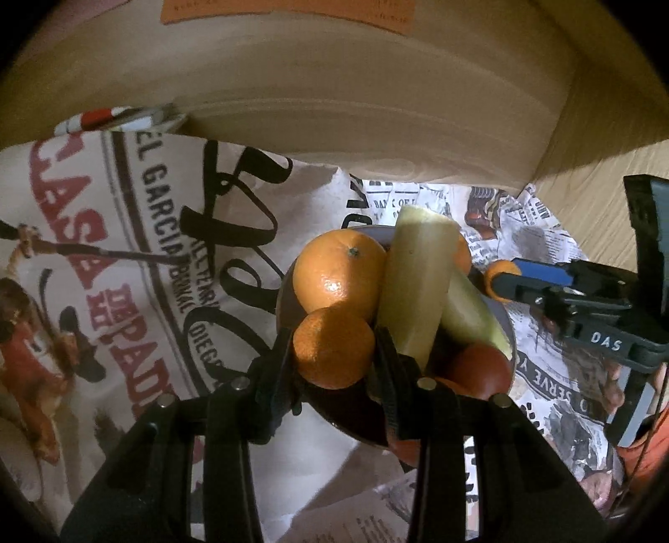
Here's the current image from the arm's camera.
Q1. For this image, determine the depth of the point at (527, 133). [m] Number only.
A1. 0.260

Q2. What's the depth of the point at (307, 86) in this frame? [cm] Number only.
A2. 17.6

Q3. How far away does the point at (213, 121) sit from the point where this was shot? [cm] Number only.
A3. 17.3

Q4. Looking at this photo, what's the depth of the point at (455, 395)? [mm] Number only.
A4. 70

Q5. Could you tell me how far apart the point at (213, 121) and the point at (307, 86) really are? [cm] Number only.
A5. 8.5

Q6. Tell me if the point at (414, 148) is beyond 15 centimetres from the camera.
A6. Yes

